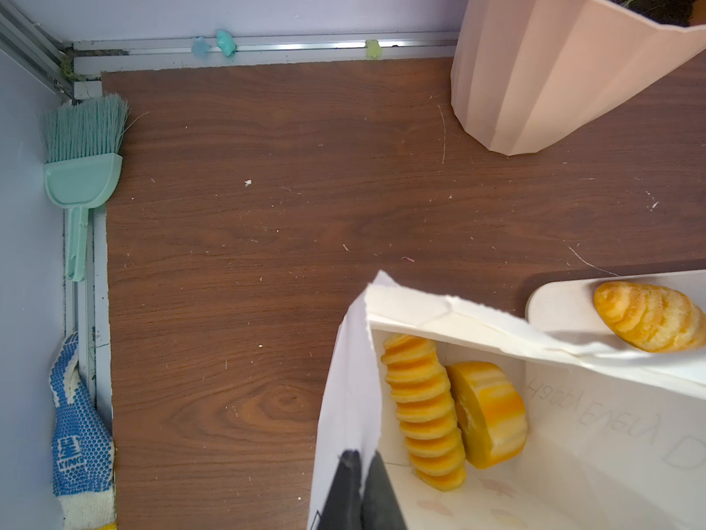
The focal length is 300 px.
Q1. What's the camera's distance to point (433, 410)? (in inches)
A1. 8.7 inches

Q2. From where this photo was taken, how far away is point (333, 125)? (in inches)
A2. 15.0 inches

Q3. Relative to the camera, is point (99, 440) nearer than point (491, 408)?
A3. No

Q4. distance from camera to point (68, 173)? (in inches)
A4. 14.0 inches

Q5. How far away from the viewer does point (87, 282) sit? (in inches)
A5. 13.8 inches

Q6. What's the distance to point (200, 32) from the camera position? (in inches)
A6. 15.2 inches

